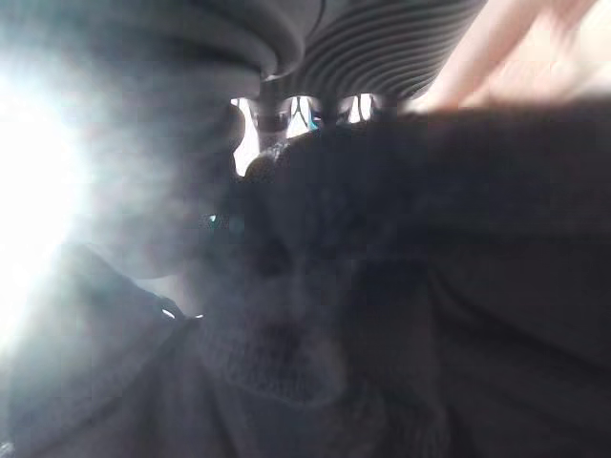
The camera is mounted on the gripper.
The distance from the camera to pixel (50,200) comes out to 6.1cm.
The distance from the camera to pixel (479,296) comes out to 9.8cm.
The distance from the camera to pixel (474,166) comes out to 6.0cm.
The distance from the camera to pixel (302,201) comes out to 6.6cm.
The distance from the camera to pixel (536,308) comes out to 9.2cm.
The distance from the camera to pixel (92,80) comes out to 6.2cm.
From the viewpoint of this photo, pixel (22,72) is 3.6cm away.
